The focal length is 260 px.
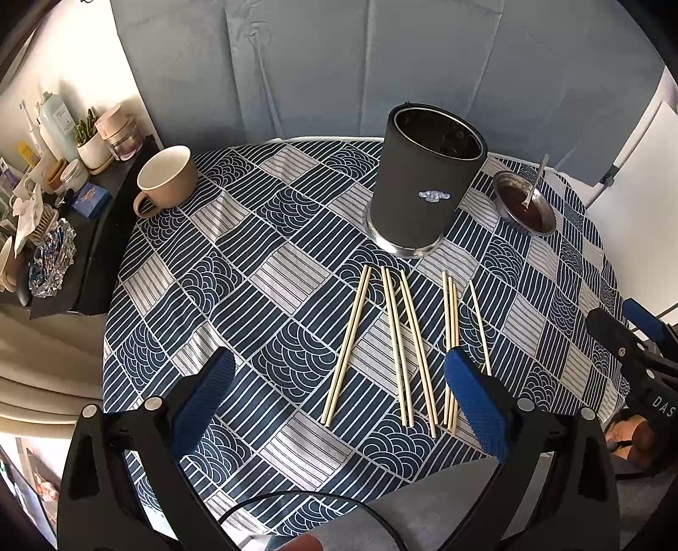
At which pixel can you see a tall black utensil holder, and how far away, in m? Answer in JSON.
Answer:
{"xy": [424, 187], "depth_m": 0.239}

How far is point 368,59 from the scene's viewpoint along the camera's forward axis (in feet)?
0.97

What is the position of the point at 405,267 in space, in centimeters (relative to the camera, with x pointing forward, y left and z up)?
(33.9, -9.0, 1.2)

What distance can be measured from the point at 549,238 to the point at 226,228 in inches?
22.50

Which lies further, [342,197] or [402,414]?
[342,197]

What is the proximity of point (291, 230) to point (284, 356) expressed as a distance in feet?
0.56

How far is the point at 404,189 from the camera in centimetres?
25.4

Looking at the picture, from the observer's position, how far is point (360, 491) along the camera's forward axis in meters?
0.21

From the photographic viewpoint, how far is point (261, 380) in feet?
0.86

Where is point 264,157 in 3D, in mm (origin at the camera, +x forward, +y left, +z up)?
(420, 131, 213)

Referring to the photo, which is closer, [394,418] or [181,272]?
[394,418]

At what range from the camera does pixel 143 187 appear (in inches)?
12.07

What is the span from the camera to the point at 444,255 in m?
0.35

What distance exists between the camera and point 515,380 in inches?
10.76

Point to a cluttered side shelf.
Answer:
[51,199]

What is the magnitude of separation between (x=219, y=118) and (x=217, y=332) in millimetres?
364

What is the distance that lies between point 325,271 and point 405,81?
0.34m

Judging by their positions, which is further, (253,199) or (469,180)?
(253,199)

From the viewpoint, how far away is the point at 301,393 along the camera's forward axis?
0.868 ft

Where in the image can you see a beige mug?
[165,178]
